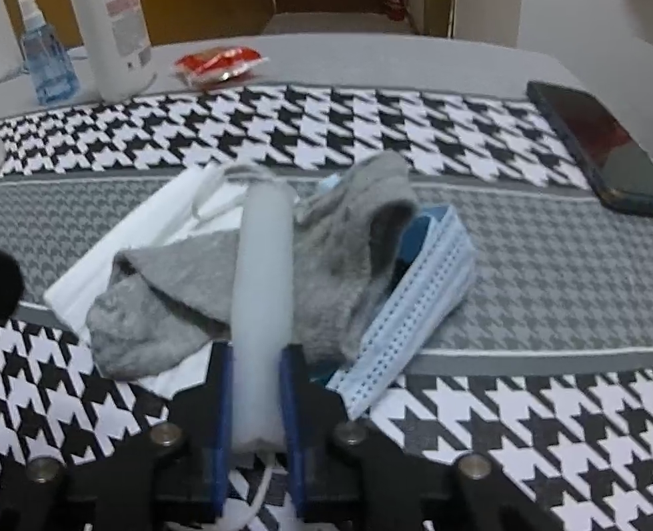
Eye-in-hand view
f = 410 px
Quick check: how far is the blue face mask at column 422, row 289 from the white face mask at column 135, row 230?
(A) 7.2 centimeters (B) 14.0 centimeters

B

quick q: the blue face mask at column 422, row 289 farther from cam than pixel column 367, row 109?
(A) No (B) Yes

A

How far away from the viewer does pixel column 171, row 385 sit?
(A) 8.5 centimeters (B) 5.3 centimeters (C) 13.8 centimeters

C

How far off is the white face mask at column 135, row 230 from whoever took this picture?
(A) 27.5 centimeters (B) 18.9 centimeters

B

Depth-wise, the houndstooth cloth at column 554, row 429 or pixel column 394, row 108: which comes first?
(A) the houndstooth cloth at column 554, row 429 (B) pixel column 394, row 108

A

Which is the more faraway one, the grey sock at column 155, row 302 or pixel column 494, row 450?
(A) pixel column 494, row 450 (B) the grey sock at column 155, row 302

B

